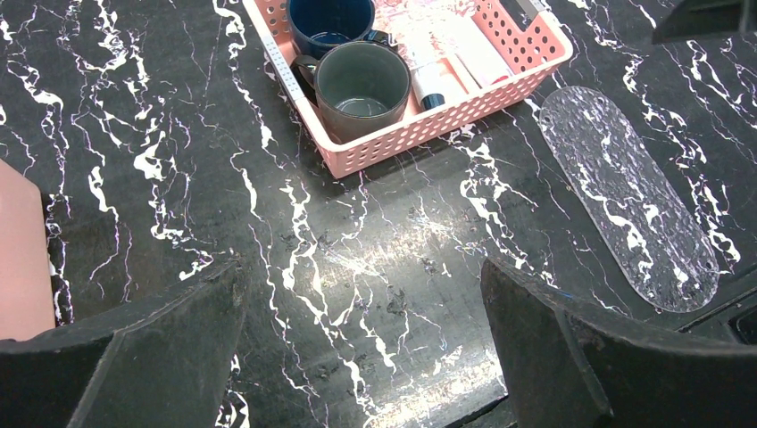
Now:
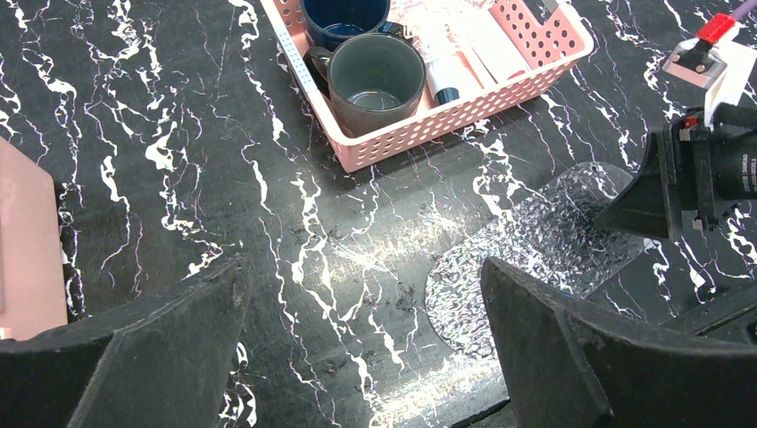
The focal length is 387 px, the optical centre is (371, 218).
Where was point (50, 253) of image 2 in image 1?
[38, 265]
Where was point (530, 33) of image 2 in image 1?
[512, 39]
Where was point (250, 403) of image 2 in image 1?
[243, 411]
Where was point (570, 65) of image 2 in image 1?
[552, 70]
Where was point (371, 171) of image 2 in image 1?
[360, 177]
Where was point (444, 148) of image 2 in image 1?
[431, 153]
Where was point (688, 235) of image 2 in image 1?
[671, 233]
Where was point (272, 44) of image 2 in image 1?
[259, 53]
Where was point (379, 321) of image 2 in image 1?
[371, 325]
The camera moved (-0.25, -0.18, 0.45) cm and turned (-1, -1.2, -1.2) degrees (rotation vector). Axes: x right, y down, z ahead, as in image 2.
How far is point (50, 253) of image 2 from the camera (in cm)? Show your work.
In image 1: (38, 265)
Lens distortion: small
Without the rotation = (38, 265) rotated by (1, 1.2, 1.2) degrees = (52, 251)
Shift in x = 52 - 50 = 2 px, too small to triangulate
Depth by eye ≈ 34.1 cm
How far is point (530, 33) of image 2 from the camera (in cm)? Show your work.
In image 1: (512, 39)
Lens distortion: small
Without the rotation = (512, 39) rotated by (1, 1.2, 1.2) degrees = (526, 32)
Shift in x = 526 - 530 = -4 px, too small to triangulate
Depth by eye ≈ 45.3 cm
